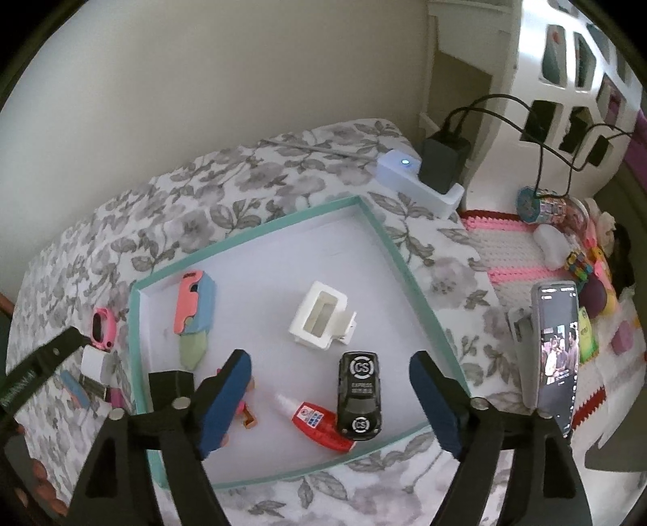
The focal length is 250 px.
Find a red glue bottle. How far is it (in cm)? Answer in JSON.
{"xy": [320, 421], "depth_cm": 17.0}
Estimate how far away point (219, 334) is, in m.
0.227
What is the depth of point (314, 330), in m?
0.199
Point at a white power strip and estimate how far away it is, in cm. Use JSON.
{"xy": [417, 182], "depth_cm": 26.9}
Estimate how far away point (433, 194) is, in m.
0.261
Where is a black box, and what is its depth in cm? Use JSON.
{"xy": [170, 389], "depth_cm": 17.6}
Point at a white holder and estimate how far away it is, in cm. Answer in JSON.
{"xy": [322, 322], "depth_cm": 20.2}
